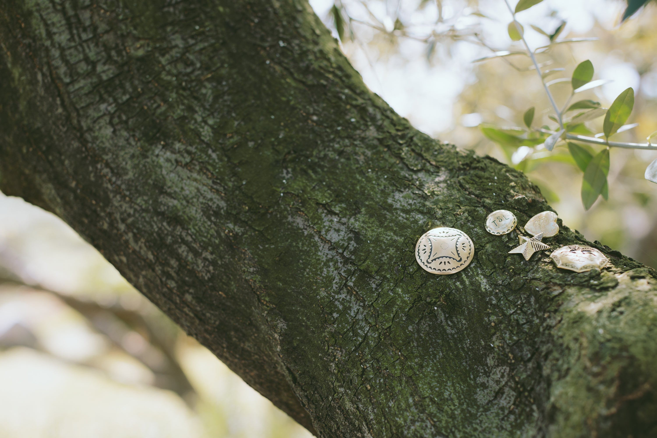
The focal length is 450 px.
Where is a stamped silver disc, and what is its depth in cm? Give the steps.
Location: (579, 258)
Edges: (550, 256), (608, 261)
Size in the image = sqrt((608 - 550)^2 + (261 - 256)^2) = 58 px
Real size: about 3.3 cm
Distance from the camera = focal length * real size / size in the image = 450 * 3.3 / 58 = 25.6 cm
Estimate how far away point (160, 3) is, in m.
0.348
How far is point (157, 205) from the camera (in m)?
0.326
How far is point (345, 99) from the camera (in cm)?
35.0
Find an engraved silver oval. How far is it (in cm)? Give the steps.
Location: (444, 251)
Edges: (415, 253), (474, 247)
Size in the image = sqrt((474 - 415)^2 + (253 - 247)^2) = 59 px
Real size: about 3.6 cm
Distance from the camera = focal length * real size / size in the image = 450 * 3.6 / 59 = 27.5 cm
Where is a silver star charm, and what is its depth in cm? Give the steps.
Location: (529, 245)
Edges: (508, 253), (544, 243)
Size in the image = sqrt((544 - 508)^2 + (253 - 243)^2) = 37 px
Real size: about 2.2 cm
Distance from the camera = focal length * real size / size in the image = 450 * 2.2 / 37 = 26.8 cm
